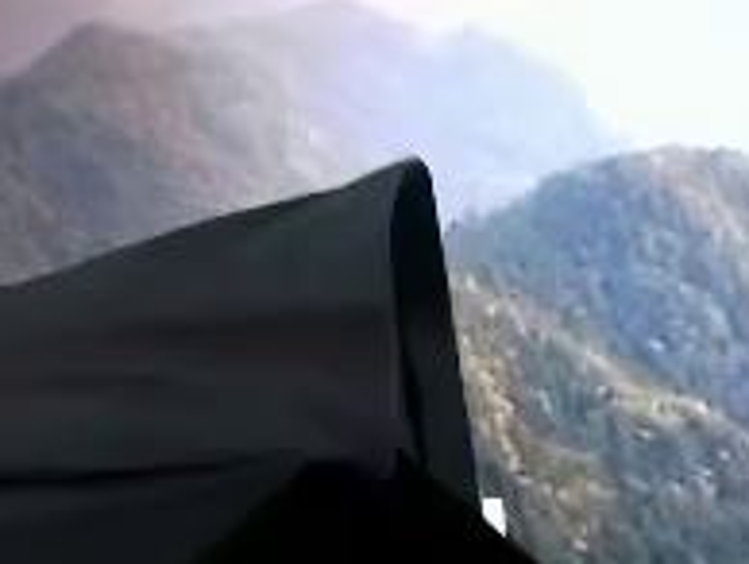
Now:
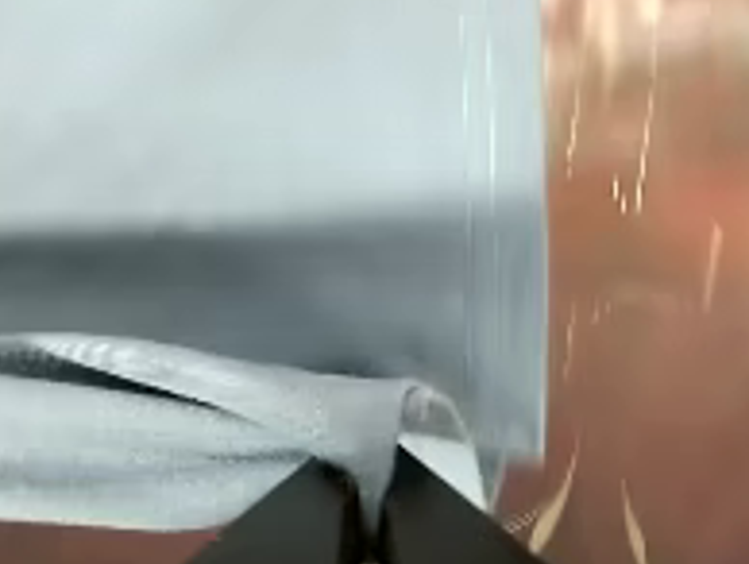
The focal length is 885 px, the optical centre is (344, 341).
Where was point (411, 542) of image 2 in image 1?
on the gripper
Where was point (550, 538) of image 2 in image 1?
out of view
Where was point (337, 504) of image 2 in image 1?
on the gripper
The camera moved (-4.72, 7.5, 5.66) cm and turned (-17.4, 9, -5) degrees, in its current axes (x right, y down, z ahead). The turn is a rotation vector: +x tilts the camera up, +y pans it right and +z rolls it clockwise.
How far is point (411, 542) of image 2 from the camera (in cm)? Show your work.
In image 1: it moves with the camera, so can't triangulate
Estimated depth ≈ 12.1 cm
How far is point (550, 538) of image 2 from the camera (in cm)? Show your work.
In image 1: out of view, so can't triangulate
Estimated depth ≈ 28.4 cm
